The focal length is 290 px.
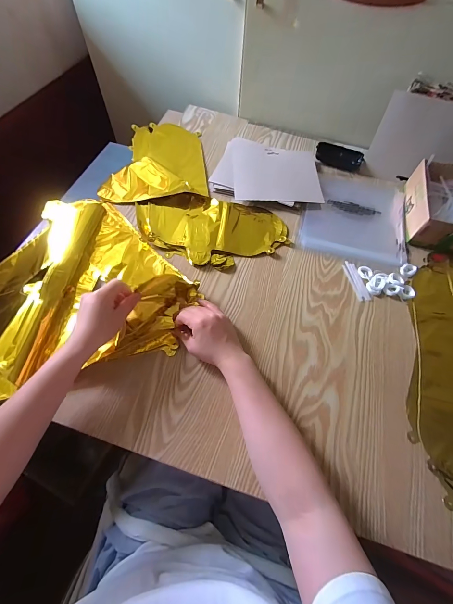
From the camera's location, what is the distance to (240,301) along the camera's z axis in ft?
1.689

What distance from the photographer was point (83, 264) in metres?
0.534

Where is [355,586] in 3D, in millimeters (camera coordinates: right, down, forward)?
(112, 247, 250)

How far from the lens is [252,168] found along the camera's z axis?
2.160 ft

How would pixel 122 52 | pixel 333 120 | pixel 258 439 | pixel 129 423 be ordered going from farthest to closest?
pixel 122 52 → pixel 333 120 → pixel 129 423 → pixel 258 439

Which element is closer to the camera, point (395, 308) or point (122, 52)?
point (395, 308)

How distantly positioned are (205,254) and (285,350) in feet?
0.754

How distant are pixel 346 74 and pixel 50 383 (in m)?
0.917

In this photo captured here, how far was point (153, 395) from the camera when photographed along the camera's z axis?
429 millimetres

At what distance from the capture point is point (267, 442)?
0.360 m

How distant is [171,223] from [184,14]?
714 millimetres

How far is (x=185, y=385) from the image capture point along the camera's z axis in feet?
1.442

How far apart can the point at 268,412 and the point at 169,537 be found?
11.22 inches

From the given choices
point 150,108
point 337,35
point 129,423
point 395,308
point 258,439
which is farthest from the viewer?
point 150,108

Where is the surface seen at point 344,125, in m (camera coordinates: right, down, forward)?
(0.318, -0.478, 0.779)

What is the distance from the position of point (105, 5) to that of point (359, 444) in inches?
47.34

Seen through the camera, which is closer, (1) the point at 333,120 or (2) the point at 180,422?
(2) the point at 180,422

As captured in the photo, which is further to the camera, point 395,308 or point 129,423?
point 395,308

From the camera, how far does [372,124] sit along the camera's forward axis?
28.68 inches

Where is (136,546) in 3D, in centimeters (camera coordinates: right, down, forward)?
(-14.4, 39.1, 46.0)

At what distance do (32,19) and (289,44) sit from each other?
0.739 m

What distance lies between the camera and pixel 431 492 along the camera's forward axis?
39.2 centimetres

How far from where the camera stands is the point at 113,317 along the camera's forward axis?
1.338ft
